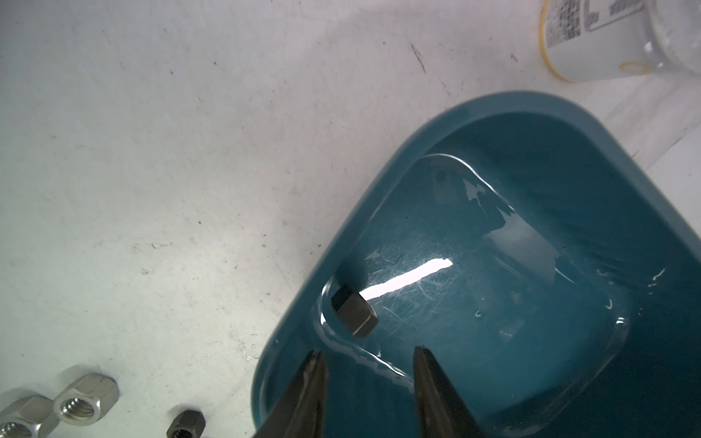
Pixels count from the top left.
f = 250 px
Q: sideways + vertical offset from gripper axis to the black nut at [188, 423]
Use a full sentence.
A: To point right at the black nut at [188, 423], I need to shift 4in left and 4in down.
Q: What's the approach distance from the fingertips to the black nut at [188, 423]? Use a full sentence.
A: The forward distance from the fingertips along the tool axis to the black nut at [188, 423] is 1in.
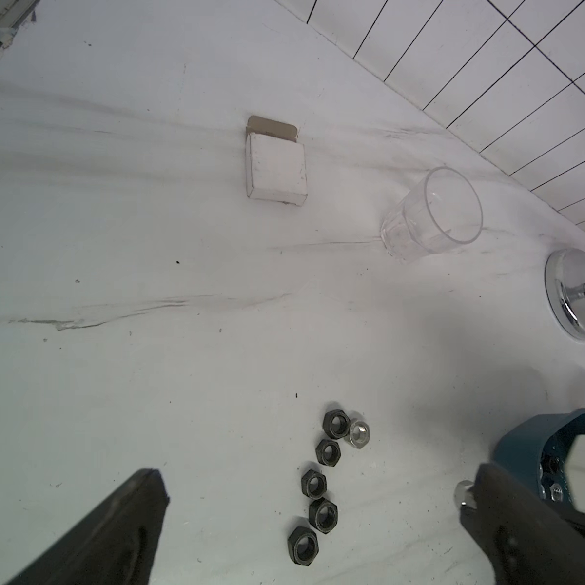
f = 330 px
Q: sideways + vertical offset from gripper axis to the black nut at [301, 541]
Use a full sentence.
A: To point right at the black nut at [301, 541], I need to shift 0in left and 9in down.
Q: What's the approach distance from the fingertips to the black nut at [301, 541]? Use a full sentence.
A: The forward distance from the fingertips along the tool axis to the black nut at [301, 541] is 4in.
